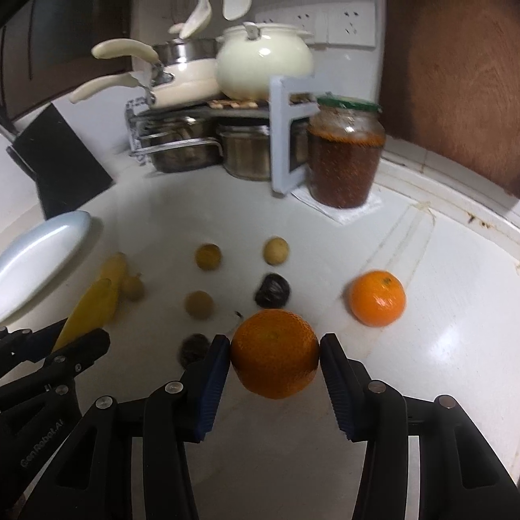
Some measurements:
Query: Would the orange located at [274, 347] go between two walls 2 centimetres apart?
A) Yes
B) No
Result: B
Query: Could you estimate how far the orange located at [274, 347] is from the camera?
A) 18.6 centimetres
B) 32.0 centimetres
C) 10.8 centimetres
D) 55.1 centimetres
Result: C
